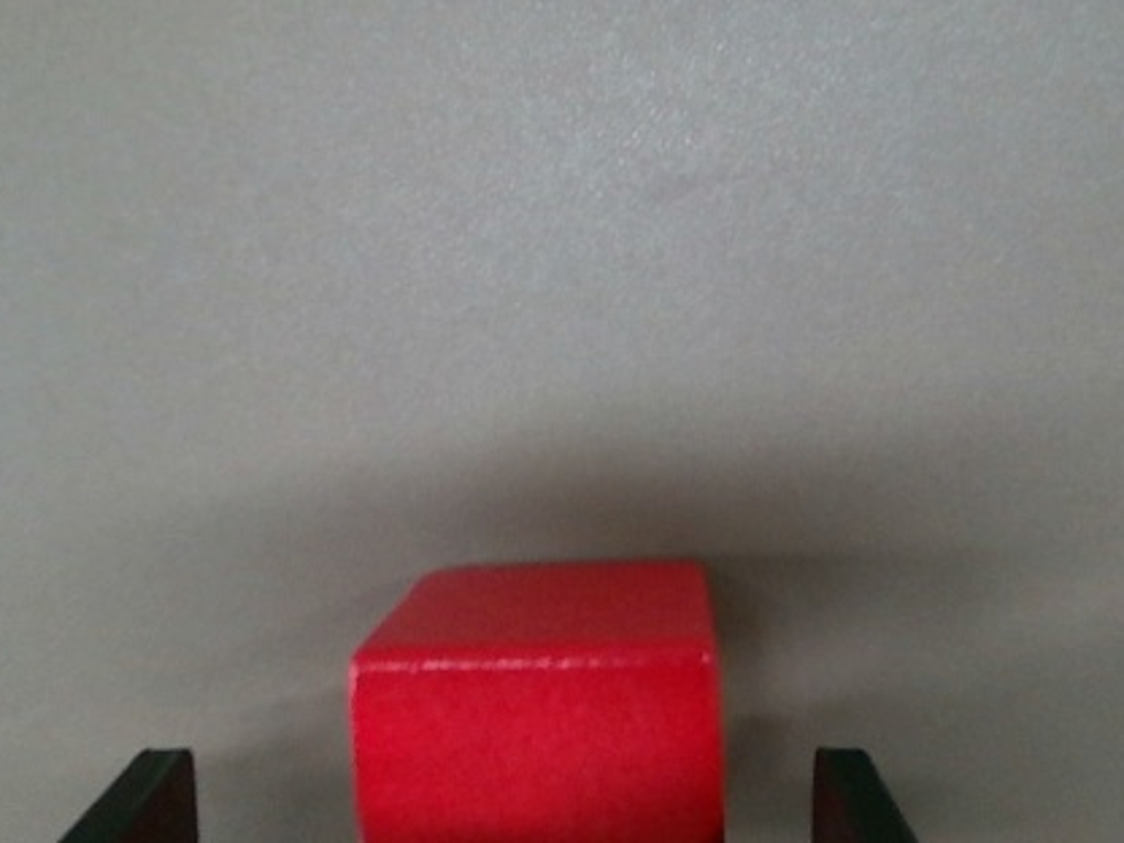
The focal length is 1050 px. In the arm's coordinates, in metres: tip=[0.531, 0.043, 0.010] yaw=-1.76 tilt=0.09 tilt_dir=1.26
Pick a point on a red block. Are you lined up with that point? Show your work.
Red block: at (541, 814)
Where the gripper would land: (507, 775)
Offset right in the picture ≈ 0.011 m
Offset up in the picture ≈ 0.014 m, ignoring height (the point only appears below the landing spot because of the viewpoint)
Picture right, in the arm's axes = (cos(yaw), sin(yaw)) = (cos(-1.76), sin(-1.76)) = (-0.188, -0.982)
Picture up, in the arm's axes = (-sin(yaw), cos(yaw)) = (0.982, -0.188)
Move = offset right × picture right + offset up × picture up = 0.011 × (-0.188, -0.982) + 0.014 × (0.982, -0.188) = (0.012, -0.013) m
Target = tip + move = (0.531, 0.043) + (0.012, -0.013) = (0.543, 0.030) m
Length of the move = √(0.012² + (-0.013)²) = 0.018 m
Lined up (within 0.02 m)? 0.018 < 0.02, so yes
